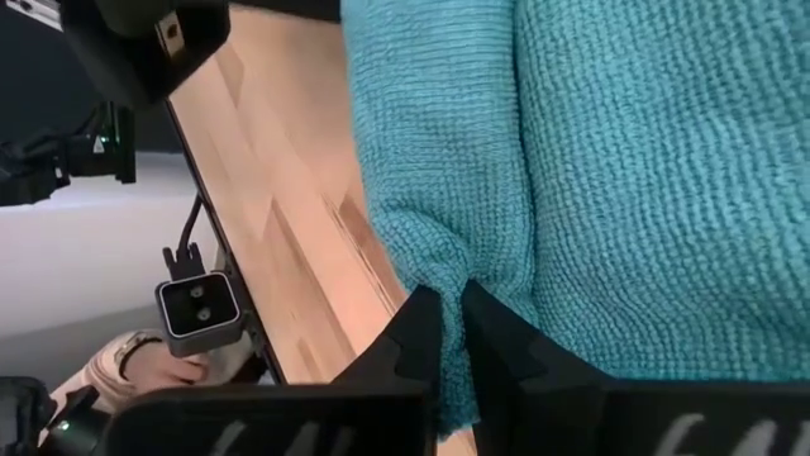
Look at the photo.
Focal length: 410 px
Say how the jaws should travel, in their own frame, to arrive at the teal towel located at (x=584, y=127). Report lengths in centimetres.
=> Right 3.0 centimetres, up 4.4 centimetres, forward 0.3 centimetres.
